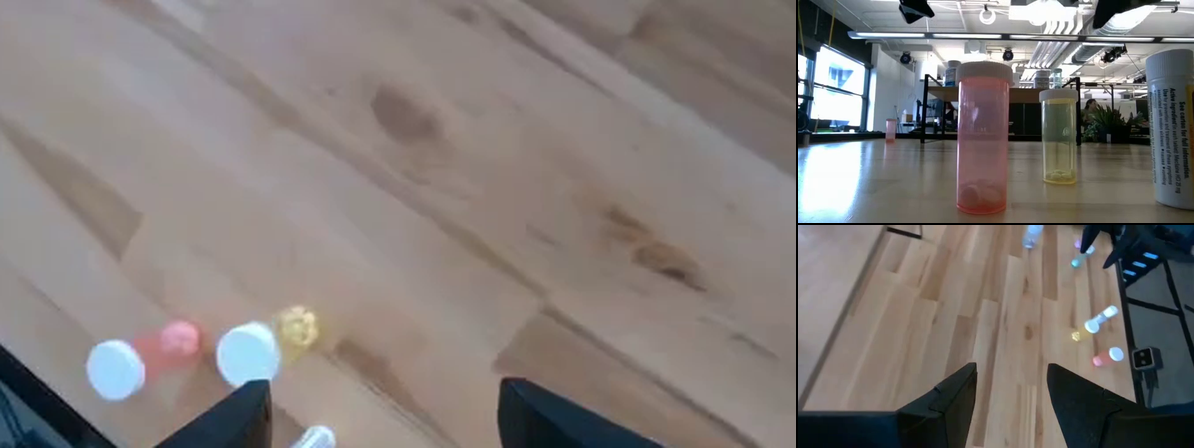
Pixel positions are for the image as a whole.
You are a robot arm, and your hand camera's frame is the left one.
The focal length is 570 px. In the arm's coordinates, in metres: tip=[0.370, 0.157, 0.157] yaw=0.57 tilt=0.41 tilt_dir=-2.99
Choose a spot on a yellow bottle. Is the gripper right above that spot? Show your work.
Yellow bottle: pixel (261, 345)
Going straight down, the gripper lands at: (496, 279)
Gap right in the image ≈ -0.084 m
Gap up in the image ≈ -0.021 m
Image right, in the arm's axes = (cos(yaw), sin(yaw)) = (cos(0.57), sin(0.57)) = (0.842, 0.540)
Image up, in the arm's axes = (-sin(yaw), cos(yaw)) = (-0.540, 0.842)
Move = gap right · image right + gap up · image up = -0.084 · (0.842, 0.540) + (-0.021) · (-0.540, 0.842) = (-0.059, -0.063) m
New position = tip + move = (0.370, 0.157) + (-0.059, -0.063) = (0.311, 0.094) m
Length of the move = √((-0.059)² + (-0.063)²) = 0.086 m
Lined up (within 0.02 m)? 0.086 ≥ 0.02, so no
